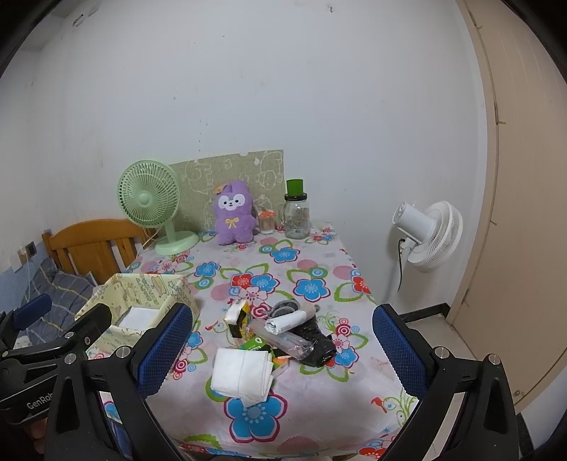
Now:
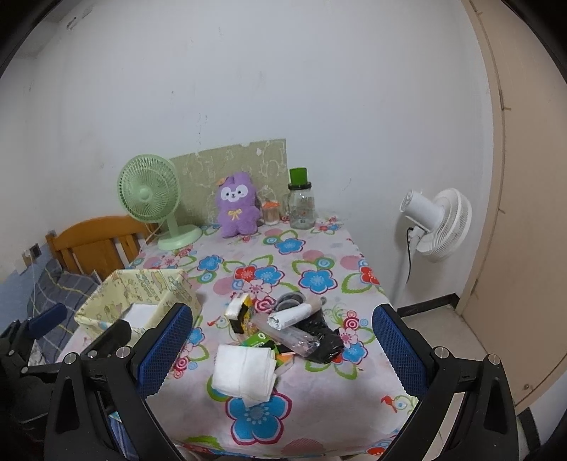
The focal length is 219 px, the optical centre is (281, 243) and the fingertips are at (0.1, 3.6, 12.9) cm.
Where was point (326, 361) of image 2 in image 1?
[319, 365]
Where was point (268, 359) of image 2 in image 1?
[265, 361]
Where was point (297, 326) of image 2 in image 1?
[292, 332]
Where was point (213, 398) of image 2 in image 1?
[212, 398]
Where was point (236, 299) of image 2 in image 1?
[235, 305]
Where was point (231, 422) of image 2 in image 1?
[230, 421]
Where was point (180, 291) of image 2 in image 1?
[181, 296]
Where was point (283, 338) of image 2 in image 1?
[279, 342]
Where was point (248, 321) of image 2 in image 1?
[246, 326]
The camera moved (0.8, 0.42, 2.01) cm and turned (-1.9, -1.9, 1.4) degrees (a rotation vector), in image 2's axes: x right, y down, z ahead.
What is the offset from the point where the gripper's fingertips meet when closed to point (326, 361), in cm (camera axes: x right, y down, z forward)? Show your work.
Same point in image 1: (319, 365)
Lens distortion: too large to triangulate
Depth by eye ≈ 26.3 cm
Right of the camera ≈ 6.1 cm
Down from the camera ≈ 16.2 cm
Offset = (right, down, depth) − fingertips = (6.1, 16.2, 26.3) − (0.1, 3.6, 12.9) = (6.0, 12.6, 13.4) cm
Between the fingers? no
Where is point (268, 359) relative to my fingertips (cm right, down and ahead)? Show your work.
Same point in image 1: (265, 361)
Lens distortion: too large to triangulate
Depth by eye ≈ 24.1 cm
Right of the camera ≈ -1.7 cm
Down from the camera ≈ 14.2 cm
Offset = (right, down, depth) − fingertips = (-1.7, 14.2, 24.1) − (0.1, 3.6, 12.9) = (-1.8, 10.6, 11.2) cm
Between the fingers? no
